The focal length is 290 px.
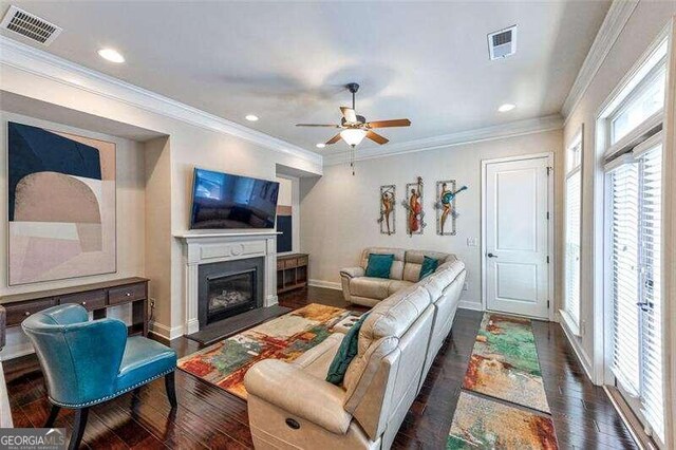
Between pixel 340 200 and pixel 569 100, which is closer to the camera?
pixel 569 100

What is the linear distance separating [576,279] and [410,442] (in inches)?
114

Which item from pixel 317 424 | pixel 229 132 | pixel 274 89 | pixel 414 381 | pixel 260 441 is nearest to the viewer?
pixel 317 424

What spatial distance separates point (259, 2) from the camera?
1964 millimetres

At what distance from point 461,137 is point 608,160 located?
2596mm

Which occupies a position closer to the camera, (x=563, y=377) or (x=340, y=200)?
(x=563, y=377)

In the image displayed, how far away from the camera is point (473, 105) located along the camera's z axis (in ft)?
12.1

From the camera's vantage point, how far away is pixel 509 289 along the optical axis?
14.6 feet

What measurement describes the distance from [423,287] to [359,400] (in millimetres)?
942

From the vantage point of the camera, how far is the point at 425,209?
17.0 feet

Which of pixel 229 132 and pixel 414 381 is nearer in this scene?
pixel 414 381

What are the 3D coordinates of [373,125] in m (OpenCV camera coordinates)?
(0.37, -1.04, 2.98)

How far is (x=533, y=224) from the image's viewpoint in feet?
14.0

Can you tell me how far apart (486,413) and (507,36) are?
2.96m

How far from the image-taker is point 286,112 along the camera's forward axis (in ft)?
12.6

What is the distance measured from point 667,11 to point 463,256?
12.4 ft

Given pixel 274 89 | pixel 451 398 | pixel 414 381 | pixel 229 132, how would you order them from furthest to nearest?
1. pixel 229 132
2. pixel 274 89
3. pixel 451 398
4. pixel 414 381

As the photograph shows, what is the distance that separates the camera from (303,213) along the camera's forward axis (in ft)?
22.0

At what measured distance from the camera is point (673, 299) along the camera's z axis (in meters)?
1.28

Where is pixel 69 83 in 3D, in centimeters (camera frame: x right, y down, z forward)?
(-258, -136, 275)

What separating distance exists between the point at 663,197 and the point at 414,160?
405 cm

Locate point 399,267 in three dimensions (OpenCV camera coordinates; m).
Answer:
(1.11, 0.77, 5.12)

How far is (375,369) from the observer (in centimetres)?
132
